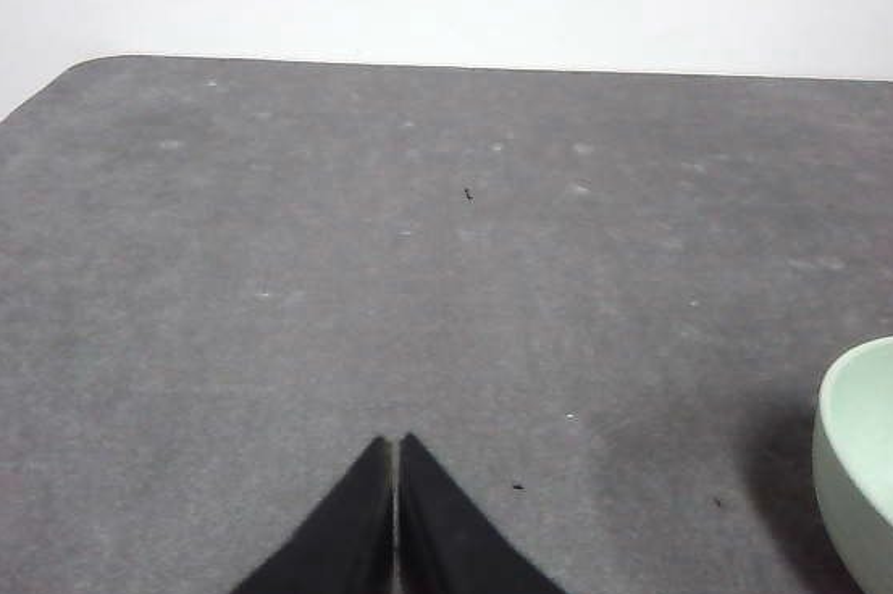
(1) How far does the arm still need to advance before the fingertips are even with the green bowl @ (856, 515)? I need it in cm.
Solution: 6.8 cm along the approach axis.
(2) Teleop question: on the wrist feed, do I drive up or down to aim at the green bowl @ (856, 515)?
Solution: Go down to aim at the green bowl @ (856, 515).
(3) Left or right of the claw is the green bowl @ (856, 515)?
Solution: right
